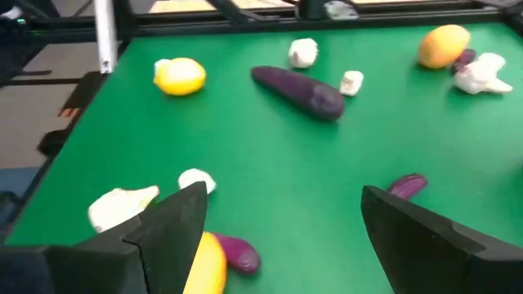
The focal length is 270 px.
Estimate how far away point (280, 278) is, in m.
0.229
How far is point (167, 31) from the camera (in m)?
0.524
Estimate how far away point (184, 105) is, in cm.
38.2
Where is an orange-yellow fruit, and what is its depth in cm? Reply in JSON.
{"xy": [181, 74], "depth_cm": 37.0}
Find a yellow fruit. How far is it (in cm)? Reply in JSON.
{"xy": [444, 44], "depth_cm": 38.4}
